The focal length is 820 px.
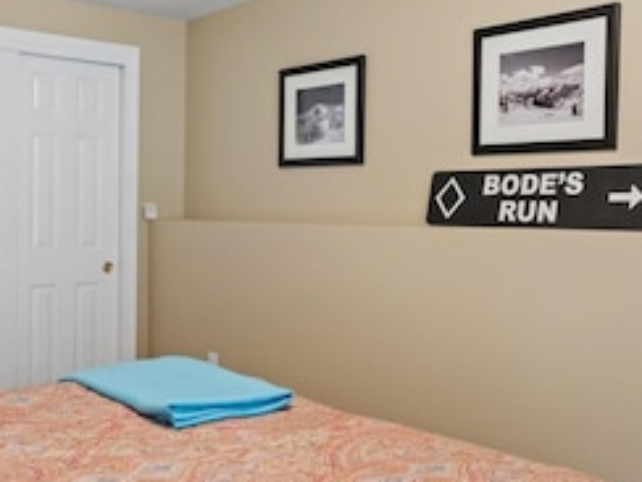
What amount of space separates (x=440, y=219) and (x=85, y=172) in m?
2.05

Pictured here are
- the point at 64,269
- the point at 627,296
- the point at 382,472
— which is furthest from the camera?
the point at 64,269

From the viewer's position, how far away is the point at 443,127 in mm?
3228

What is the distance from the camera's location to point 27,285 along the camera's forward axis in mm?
4104

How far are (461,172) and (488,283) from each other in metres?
0.51

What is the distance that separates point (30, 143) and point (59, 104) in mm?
263

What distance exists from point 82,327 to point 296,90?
1689mm

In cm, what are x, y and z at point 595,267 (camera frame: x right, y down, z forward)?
(85, 8, 255)

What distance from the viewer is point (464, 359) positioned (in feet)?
9.66

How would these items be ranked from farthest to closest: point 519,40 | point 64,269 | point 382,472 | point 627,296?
point 64,269
point 519,40
point 627,296
point 382,472

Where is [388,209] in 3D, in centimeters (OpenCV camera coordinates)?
(28, -14, 346)

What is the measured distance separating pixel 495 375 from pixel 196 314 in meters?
1.82

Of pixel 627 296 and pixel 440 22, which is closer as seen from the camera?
pixel 627 296

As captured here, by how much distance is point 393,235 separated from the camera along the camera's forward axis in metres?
3.20

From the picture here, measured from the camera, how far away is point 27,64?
4.05 m

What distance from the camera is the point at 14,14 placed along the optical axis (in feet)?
13.0

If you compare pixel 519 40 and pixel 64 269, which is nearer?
pixel 519 40

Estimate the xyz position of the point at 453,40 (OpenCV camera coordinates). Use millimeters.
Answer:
(518, -784, 3183)

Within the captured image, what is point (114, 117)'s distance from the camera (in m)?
4.38

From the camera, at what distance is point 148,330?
4519 millimetres

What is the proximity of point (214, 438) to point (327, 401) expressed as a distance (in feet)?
5.16

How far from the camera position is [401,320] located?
317 cm

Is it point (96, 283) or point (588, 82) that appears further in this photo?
point (96, 283)
